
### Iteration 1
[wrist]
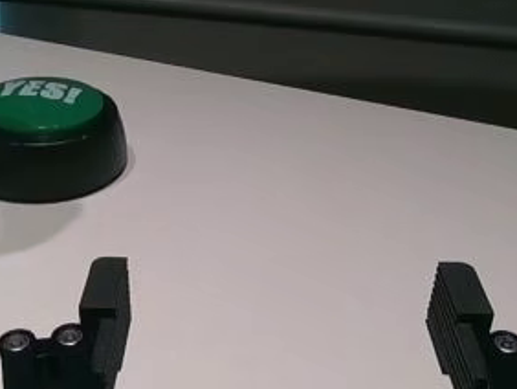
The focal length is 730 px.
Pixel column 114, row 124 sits 355 mm from the camera.
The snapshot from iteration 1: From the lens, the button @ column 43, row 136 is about 329 mm away.

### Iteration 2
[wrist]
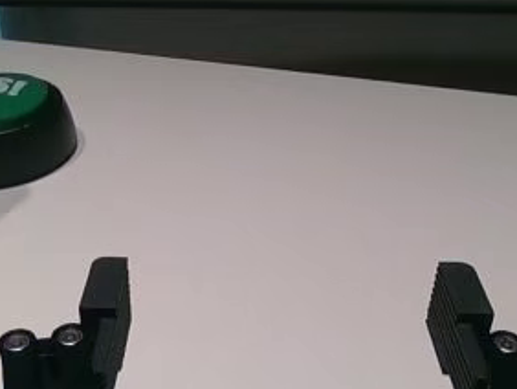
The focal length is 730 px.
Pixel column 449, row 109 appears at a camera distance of 448 mm.

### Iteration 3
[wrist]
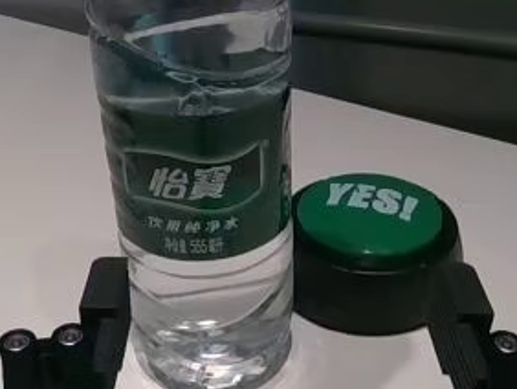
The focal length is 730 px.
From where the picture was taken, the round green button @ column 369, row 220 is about 308 mm away.
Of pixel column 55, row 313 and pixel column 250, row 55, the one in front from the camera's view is pixel column 250, row 55.

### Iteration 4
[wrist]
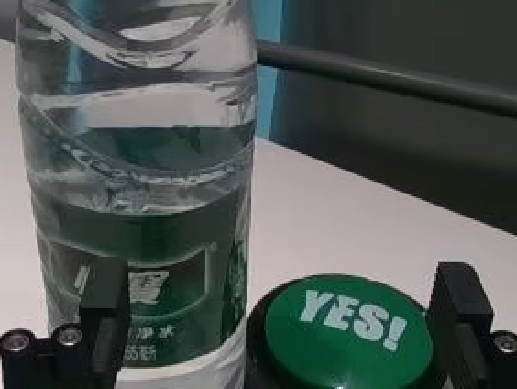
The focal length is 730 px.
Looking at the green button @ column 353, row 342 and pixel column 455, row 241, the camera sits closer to the green button @ column 353, row 342.
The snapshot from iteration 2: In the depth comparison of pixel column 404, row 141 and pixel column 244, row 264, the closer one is pixel column 244, row 264.
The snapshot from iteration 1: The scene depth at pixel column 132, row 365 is 255 mm.

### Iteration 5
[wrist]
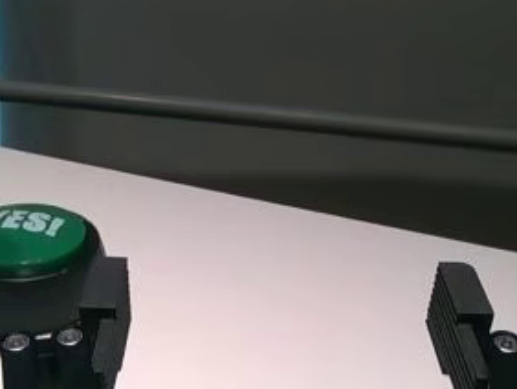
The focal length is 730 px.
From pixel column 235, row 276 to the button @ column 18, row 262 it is 117 mm.
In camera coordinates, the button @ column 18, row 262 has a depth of 323 mm.
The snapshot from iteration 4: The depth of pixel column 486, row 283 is 316 mm.
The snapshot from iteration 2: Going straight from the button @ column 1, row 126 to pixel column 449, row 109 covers 264 mm.
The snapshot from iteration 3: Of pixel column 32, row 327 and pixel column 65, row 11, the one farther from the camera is pixel column 65, row 11.
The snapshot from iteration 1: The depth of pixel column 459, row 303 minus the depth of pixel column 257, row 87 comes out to -315 mm.
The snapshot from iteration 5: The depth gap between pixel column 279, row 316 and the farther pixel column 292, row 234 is 76 mm.
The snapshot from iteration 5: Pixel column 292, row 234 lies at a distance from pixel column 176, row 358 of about 136 mm.
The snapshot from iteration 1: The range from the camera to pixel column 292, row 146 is 406 mm.
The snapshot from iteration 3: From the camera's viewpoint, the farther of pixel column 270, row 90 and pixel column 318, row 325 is pixel column 318, row 325.
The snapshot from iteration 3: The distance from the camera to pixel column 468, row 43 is 723 mm.
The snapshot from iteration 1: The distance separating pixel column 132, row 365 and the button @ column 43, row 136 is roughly 127 mm.
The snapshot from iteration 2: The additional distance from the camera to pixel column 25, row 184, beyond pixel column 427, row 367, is 98 mm.
